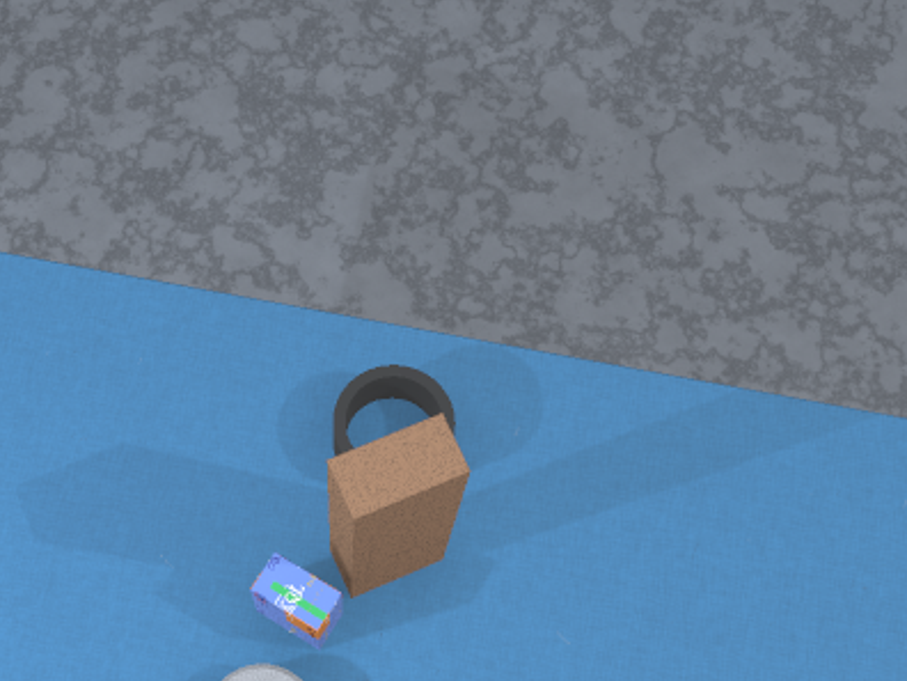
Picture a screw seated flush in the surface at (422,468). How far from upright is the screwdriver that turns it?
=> approx. 0°
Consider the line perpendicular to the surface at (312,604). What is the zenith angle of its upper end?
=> approx. 0°
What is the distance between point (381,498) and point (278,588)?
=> approx. 16.9cm
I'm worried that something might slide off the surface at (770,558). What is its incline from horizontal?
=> approx. 0°
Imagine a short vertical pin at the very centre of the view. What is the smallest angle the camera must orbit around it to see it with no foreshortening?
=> approx. 66°
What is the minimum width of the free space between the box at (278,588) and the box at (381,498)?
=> approx. 1.4cm
